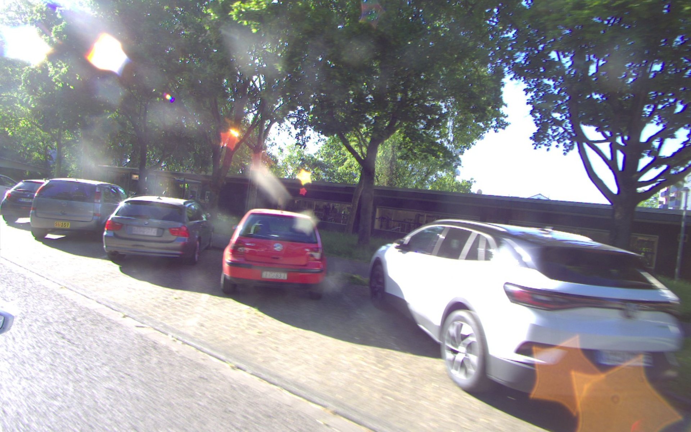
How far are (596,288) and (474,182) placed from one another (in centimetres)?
6562

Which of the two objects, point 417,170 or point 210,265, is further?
point 417,170

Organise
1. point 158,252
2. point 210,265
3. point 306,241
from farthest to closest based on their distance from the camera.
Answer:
1. point 210,265
2. point 158,252
3. point 306,241

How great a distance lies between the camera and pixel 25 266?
21.4 feet

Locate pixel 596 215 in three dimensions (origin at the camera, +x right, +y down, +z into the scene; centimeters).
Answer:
(1349, -52, 1922)

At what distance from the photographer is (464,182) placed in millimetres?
62521

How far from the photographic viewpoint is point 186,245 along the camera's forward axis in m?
7.42

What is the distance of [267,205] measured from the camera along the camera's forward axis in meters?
33.1

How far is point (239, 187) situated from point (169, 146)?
9.06 metres

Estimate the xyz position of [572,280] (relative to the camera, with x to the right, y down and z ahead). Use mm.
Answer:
(1786, 418, 2810)

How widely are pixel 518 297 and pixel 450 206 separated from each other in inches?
894

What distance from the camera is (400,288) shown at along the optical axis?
5.11 metres

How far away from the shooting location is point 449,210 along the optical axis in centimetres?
2475

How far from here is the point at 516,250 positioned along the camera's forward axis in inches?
124

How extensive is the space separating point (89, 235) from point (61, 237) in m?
0.98

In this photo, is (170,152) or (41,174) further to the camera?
(41,174)

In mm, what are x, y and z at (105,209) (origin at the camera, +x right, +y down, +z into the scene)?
(-6611, -432, 9743)

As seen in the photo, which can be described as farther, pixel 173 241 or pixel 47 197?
pixel 47 197

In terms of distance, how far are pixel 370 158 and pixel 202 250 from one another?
7.71 meters

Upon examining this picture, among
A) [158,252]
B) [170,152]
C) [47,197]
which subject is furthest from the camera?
[170,152]

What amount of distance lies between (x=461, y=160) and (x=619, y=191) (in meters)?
5.61

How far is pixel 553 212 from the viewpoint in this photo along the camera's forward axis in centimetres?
2050

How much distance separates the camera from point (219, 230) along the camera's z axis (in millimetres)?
16236
